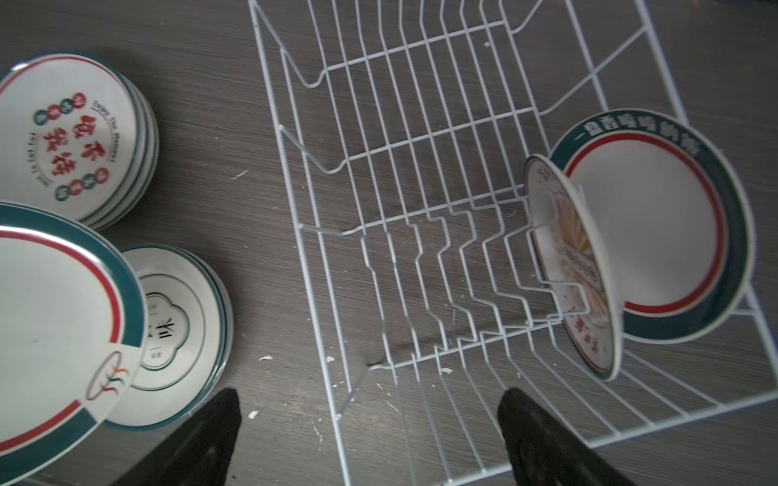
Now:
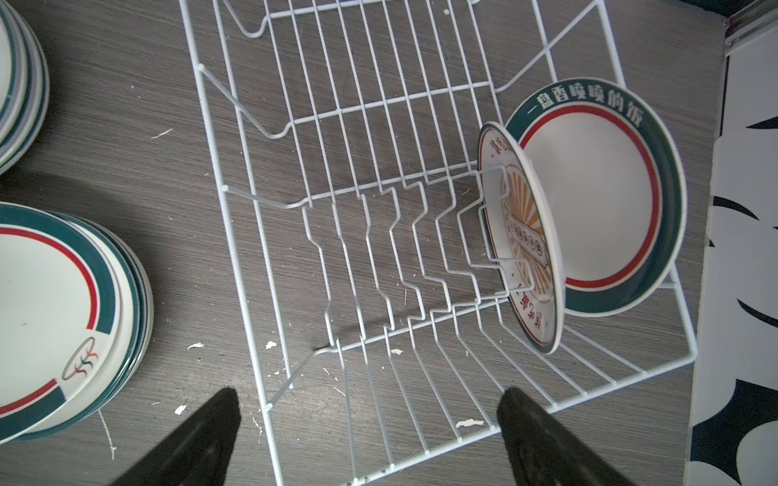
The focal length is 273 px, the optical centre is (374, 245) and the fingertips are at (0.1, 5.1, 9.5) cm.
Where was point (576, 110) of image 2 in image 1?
[626, 138]
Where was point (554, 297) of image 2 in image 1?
[610, 322]
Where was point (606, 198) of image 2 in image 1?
[666, 224]
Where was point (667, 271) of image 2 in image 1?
[740, 297]
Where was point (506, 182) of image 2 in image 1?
[555, 208]
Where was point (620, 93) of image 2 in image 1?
[674, 125]
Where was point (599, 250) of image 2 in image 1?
[663, 273]
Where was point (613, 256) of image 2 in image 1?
[679, 280]
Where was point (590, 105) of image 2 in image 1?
[641, 133]
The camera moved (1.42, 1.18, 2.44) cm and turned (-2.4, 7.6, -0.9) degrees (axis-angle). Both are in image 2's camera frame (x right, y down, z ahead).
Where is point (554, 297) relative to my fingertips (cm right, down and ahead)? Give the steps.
Match in image 1: (610, 322)
Lens distortion: small, but non-square pixels can throw off triangulation
Depth ≈ 16.4 cm
Right of the camera ≈ 10.9 cm
Down from the camera ≈ 2.9 cm
Offset = (right, down, depth) - fingertips = (10.9, 2.9, 16.4) - (0.1, 5.1, 9.5) = (10.8, -2.2, 6.9) cm
Is that point where the fingertips would close? no
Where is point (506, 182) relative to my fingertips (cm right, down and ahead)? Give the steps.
Match in image 1: (555, 208)
Lens distortion: small, but non-square pixels can throw off triangulation
Depth ≈ 22.0 cm
Right of the camera ≈ 10.7 cm
Down from the camera ≈ -4.7 cm
Offset = (right, down, depth) - fingertips = (10.7, -4.7, 22.0) - (0.1, 5.1, 9.5) = (10.6, -9.8, 12.5) cm
Is that point where the fingertips would close? no
